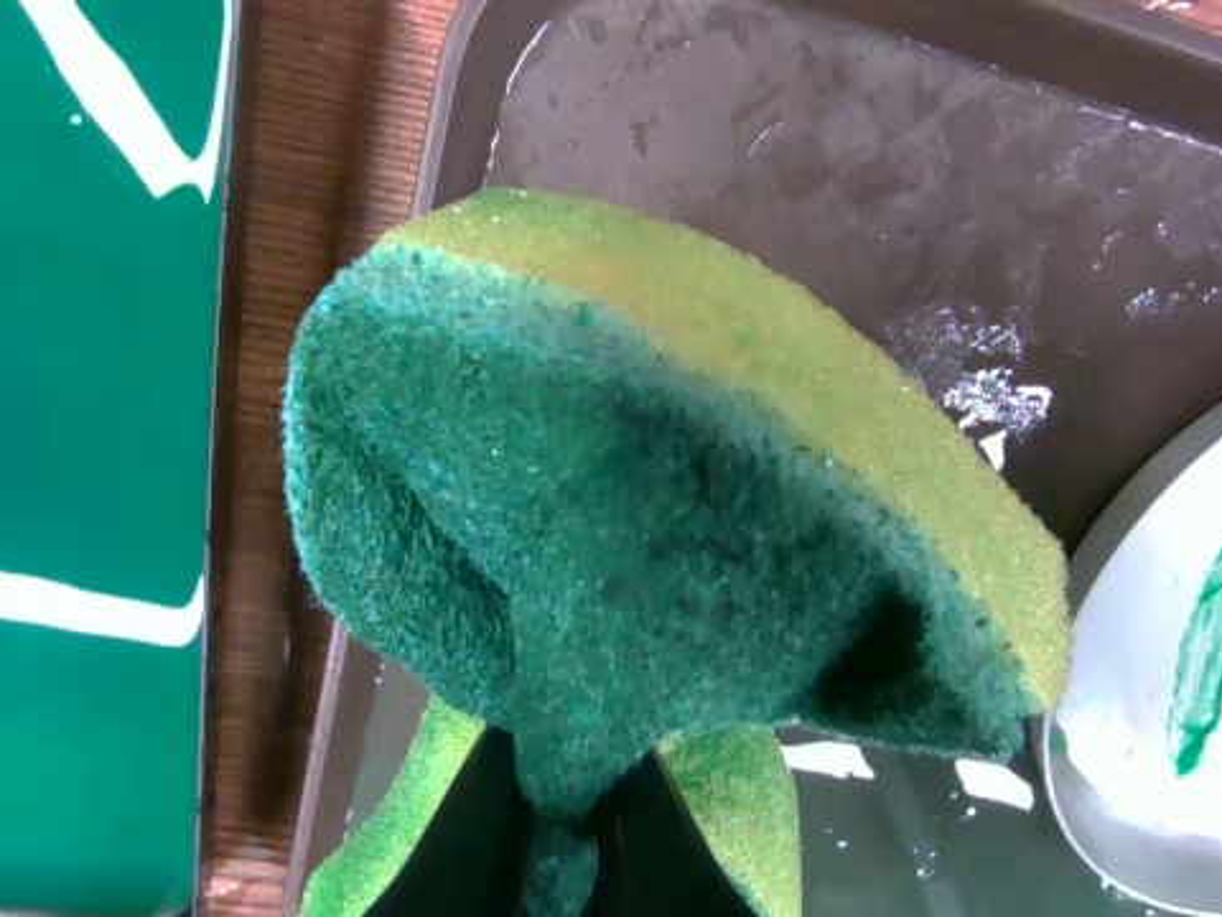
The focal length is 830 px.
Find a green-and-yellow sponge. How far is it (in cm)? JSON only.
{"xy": [660, 523], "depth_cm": 7.0}
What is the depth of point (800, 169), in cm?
18.0
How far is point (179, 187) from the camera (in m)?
0.17
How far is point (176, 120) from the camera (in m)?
0.16
